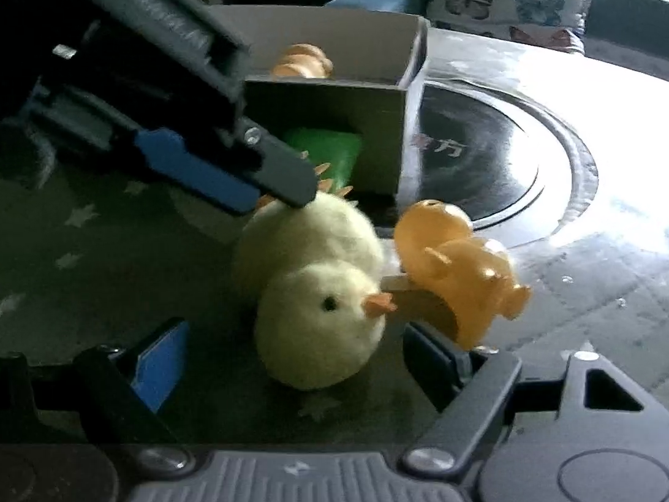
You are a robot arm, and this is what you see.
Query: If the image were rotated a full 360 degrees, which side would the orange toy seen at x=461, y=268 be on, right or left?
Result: Right
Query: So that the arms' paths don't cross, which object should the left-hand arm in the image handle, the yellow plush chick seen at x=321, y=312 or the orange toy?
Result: The yellow plush chick
